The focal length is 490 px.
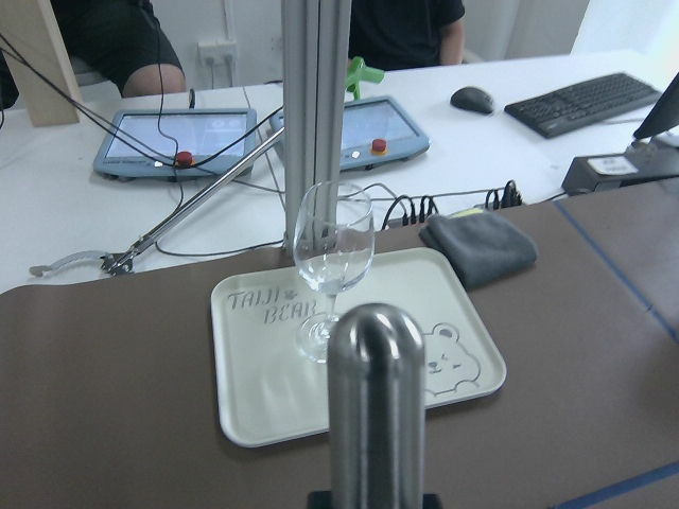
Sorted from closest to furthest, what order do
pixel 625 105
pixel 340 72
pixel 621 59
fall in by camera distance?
pixel 340 72, pixel 625 105, pixel 621 59

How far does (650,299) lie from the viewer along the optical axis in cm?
64.6

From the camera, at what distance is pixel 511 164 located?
3.419ft

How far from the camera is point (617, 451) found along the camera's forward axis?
0.49 m

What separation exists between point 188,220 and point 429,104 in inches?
26.35

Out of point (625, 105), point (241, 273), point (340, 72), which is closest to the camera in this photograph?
point (340, 72)

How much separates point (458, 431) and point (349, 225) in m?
0.24

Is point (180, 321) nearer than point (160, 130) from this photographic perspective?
Yes

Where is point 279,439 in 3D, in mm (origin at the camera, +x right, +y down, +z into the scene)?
(-58, 175, 475)

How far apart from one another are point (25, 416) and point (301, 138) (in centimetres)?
39.9

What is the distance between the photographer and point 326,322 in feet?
1.88

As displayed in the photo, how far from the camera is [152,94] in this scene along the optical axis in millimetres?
1191

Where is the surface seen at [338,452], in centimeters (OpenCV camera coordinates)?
(0.0, 4.4, 11.0)

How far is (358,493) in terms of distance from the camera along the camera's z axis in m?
0.11

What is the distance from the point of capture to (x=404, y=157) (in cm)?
101.2

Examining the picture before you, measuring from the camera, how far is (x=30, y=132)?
3.446 ft

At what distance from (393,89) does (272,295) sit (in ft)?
2.72

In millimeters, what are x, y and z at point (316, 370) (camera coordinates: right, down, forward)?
(-26, 124, 540)

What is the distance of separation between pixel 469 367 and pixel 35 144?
0.97 m

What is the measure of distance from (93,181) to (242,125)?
0.32m

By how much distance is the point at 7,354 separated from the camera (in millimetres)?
538

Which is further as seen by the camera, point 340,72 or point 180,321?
point 180,321

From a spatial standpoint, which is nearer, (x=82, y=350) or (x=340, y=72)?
(x=340, y=72)
